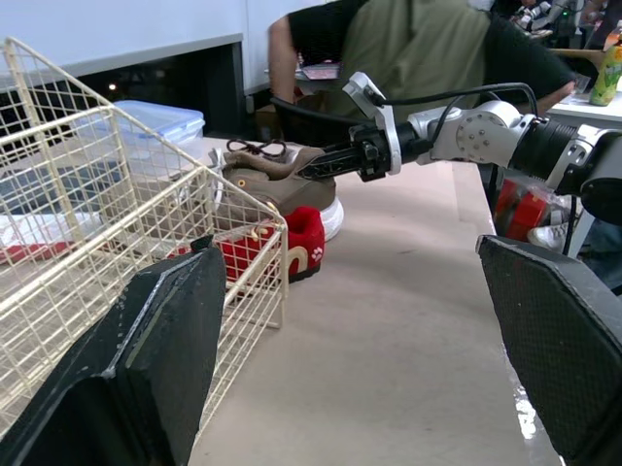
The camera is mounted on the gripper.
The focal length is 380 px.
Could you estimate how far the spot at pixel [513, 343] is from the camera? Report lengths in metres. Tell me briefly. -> From the lens, the spot at pixel [513, 343] is about 0.085m away.
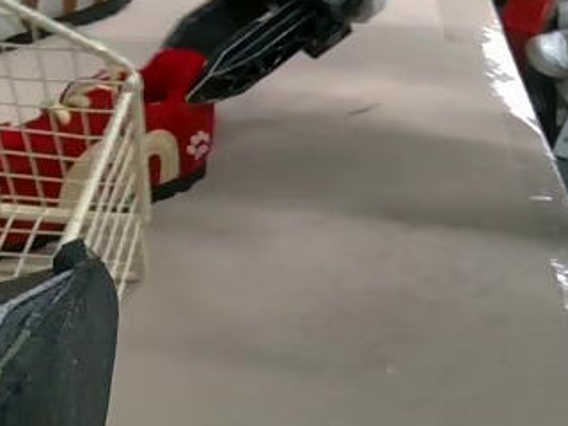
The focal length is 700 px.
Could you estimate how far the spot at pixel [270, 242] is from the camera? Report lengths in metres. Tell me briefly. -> From the lens, the spot at pixel [270, 242] is about 0.336m away.
